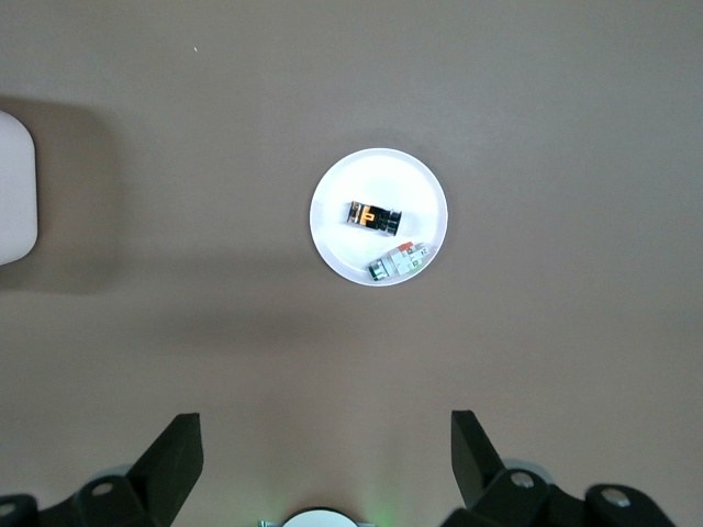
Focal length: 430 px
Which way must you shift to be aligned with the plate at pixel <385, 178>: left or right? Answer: Right.
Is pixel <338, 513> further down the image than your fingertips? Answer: Yes.
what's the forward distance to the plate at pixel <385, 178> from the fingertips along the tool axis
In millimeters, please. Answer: About 423 mm.
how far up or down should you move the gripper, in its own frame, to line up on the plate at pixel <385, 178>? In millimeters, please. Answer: Up: 128 mm.
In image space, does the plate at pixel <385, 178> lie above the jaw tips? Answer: Yes.
